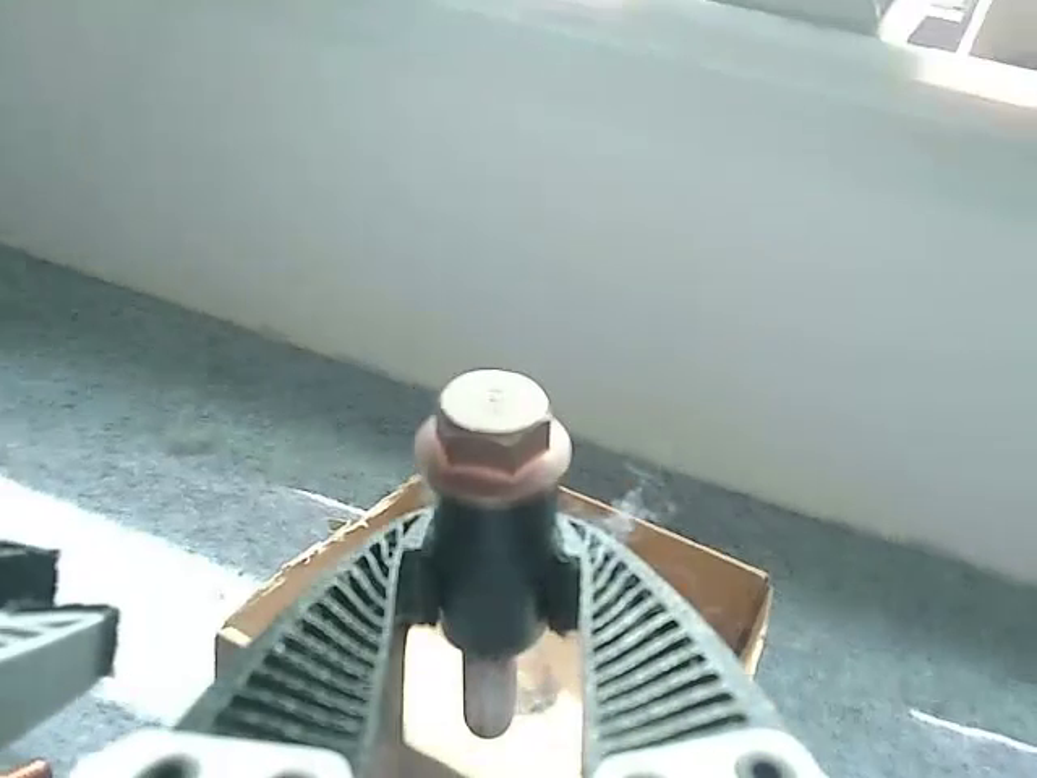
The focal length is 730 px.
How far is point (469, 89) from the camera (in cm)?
44.2
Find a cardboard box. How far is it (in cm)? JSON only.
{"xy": [729, 590], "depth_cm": 31.5}
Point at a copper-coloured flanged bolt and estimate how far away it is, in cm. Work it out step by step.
Pixel: (495, 446)
Opposite edges: (423, 472), (550, 409)
Span in pixels = √((550 − 423)² + (472 − 409)²) = 142 px
Physical span ≈ 2.0 cm
Distance = focal length × physical span / span in pixels = 730 × 2.0 / 142 = 10.3 cm
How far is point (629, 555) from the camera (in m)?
0.111
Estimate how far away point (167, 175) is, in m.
0.530
